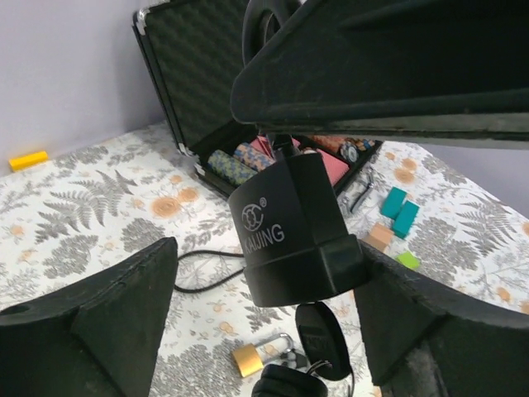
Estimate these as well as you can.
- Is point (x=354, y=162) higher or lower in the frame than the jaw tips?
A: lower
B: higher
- B
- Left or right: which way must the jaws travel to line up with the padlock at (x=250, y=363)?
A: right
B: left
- B
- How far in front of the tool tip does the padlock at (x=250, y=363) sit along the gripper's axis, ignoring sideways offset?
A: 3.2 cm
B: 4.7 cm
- A
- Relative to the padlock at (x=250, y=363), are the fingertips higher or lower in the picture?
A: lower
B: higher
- B
